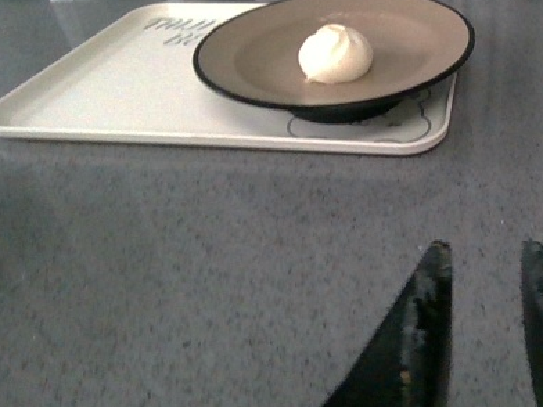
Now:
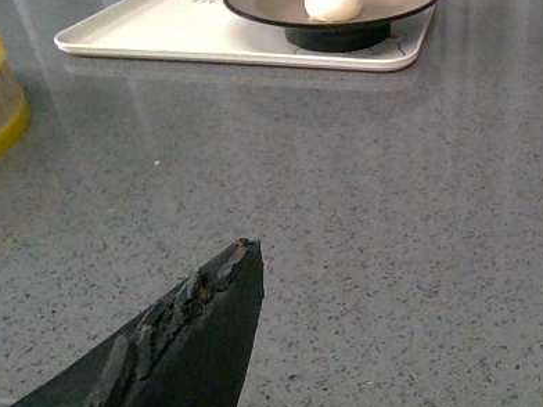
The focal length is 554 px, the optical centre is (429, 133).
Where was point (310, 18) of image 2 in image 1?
[307, 81]
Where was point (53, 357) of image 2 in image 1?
out of view
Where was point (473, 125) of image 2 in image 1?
hidden
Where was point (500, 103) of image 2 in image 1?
out of view
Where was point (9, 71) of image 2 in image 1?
out of view
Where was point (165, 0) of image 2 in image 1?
[131, 42]
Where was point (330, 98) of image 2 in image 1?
[337, 207]
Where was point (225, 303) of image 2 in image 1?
on the gripper
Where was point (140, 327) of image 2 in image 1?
on the gripper
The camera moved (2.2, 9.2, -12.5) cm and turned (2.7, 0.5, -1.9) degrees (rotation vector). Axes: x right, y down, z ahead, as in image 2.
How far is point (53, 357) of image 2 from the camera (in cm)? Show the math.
Same point in image 1: out of view, so can't triangulate
Depth ≈ 25.1 cm
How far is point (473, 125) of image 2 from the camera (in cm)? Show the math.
Same point in image 1: hidden, so can't triangulate
Depth ≈ 43.7 cm
